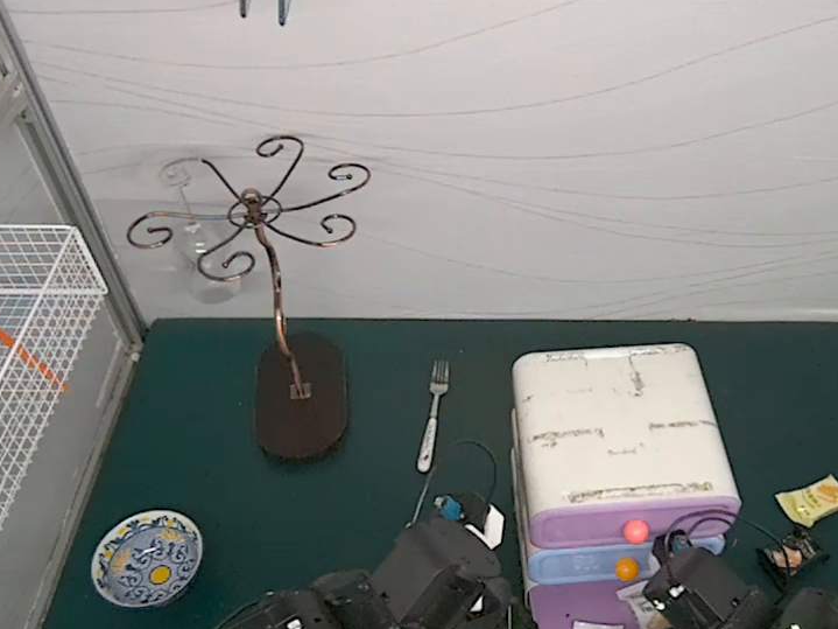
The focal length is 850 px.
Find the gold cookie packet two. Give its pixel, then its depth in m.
(808, 505), 1.031 m
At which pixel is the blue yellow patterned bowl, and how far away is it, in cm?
(147, 558), 97.5 cm
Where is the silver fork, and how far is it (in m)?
(438, 381), 1.162 m
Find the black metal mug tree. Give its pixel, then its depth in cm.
(300, 391), 112.9 cm
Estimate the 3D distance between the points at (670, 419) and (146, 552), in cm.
61.1
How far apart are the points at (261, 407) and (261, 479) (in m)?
0.100
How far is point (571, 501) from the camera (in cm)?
77.8
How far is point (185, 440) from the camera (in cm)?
109.4
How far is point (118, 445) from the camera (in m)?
1.100
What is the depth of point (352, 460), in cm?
109.9
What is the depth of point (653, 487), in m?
0.788
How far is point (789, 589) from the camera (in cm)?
97.2
